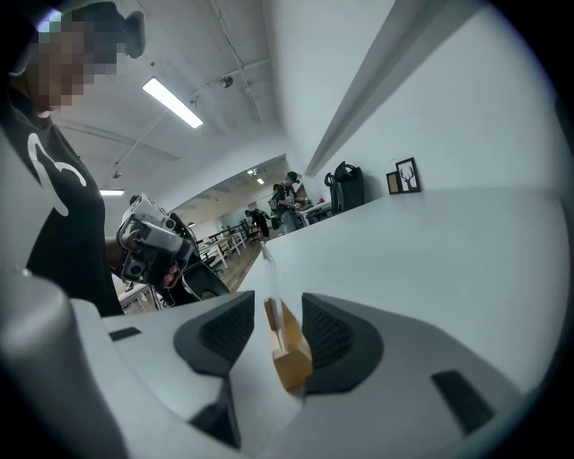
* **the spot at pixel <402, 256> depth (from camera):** 0.24 m
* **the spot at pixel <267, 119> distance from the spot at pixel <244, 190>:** 2.20 m
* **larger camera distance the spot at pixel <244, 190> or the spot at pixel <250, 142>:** the spot at pixel <244, 190>
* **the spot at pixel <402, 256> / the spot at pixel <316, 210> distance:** 1.99 m
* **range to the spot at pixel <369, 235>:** 0.41 m
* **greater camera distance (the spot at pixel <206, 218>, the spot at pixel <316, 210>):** the spot at pixel <206, 218>
